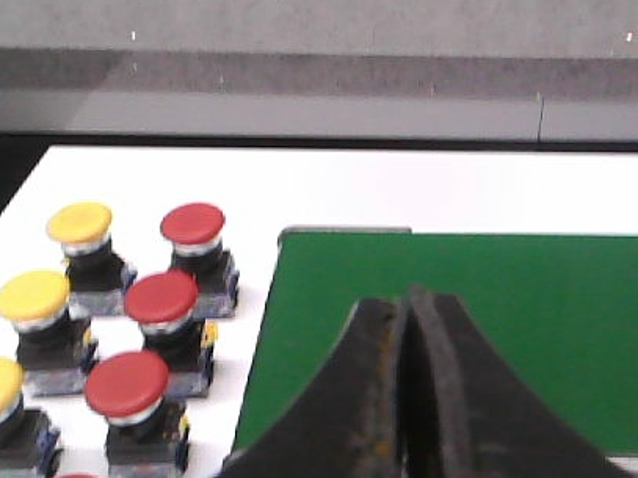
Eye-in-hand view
Suppose the fingers open to 6.9 centimetres. Is the round glossy yellow button at x=82, y=221 narrow enough to slip between them? Return JSON. -> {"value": true}
To sit in the horizontal centre of the image, should the round glossy yellow button at x=82, y=221 move right or left? Return JSON. -> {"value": "right"}
